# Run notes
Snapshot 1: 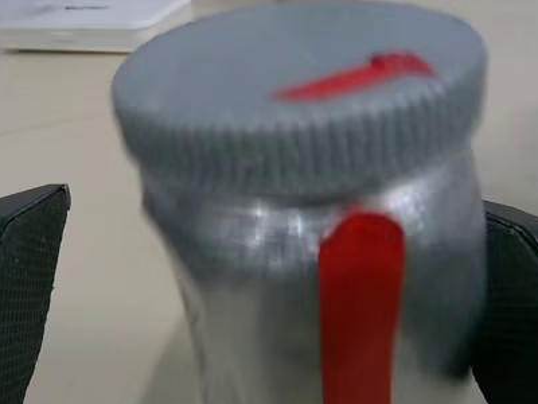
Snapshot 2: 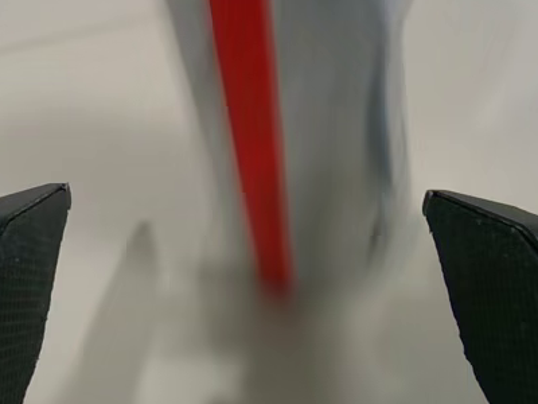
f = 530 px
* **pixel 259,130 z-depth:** 9.9 cm.
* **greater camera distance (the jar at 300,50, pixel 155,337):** Pixel 155,337.
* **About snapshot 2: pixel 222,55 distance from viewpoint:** 8.7 cm.
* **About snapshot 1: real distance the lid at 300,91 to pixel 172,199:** 2.0 cm.
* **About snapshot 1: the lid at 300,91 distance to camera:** 6.2 cm.
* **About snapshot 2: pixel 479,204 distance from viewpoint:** 9.1 cm.
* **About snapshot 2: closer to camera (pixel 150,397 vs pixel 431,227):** Pixel 431,227.
